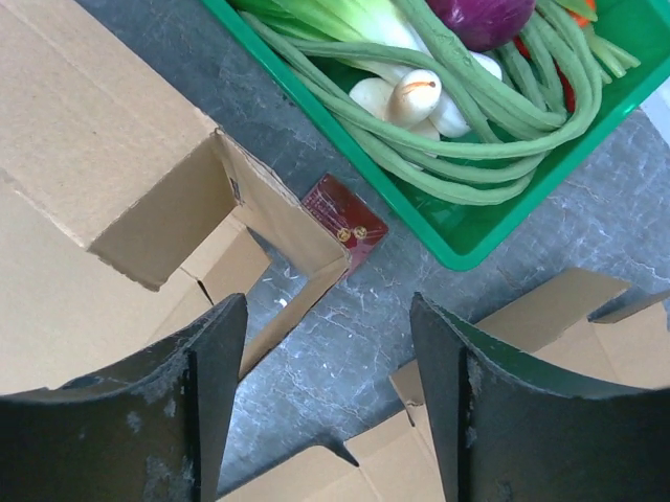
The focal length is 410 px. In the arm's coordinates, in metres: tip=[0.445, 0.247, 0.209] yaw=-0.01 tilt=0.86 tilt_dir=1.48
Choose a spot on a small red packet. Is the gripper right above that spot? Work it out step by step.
Small red packet: pixel (331, 203)
Where the gripper would land: (304, 268)
Gap right in the picture ≈ 0.021 m
Gap up in the picture ≈ 0.053 m
Picture right, in the arm's axes = (cos(yaw), sin(yaw)) = (cos(-0.01), sin(-0.01)) = (1.000, -0.010)
Picture up, in the arm's axes = (-sin(yaw), cos(yaw)) = (0.010, 1.000)
Move = gap right × picture right + gap up × picture up = 0.021 × (1.000, -0.010) + 0.053 × (0.010, 1.000) = (0.022, 0.053) m
Target = tip + move = (0.445, 0.247) + (0.022, 0.053) = (0.467, 0.300) m
Distance to move = √(0.022² + 0.053²) = 0.057 m
Lined up (within 0.02 m)? 0.057 ≥ 0.02, so no
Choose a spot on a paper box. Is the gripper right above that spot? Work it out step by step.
Paper box: pixel (622, 347)
Where the gripper would land: (304, 268)
Gap right in the picture ≈ 0.289 m
Gap up in the picture ≈ -0.076 m
Picture right, in the arm's axes = (cos(yaw), sin(yaw)) = (cos(-0.01), sin(-0.01)) = (1.000, -0.010)
Picture up, in the arm's axes = (-sin(yaw), cos(yaw)) = (0.010, 1.000)
Move = gap right × picture right + gap up × picture up = 0.289 × (1.000, -0.010) + (-0.076) × (0.010, 1.000) = (0.288, -0.079) m
Target = tip + move = (0.445, 0.247) + (0.288, -0.079) = (0.733, 0.168) m
Distance to move = √(0.288² + (-0.079)²) = 0.299 m
Lined up (within 0.02 m)? 0.299 ≥ 0.02, so no
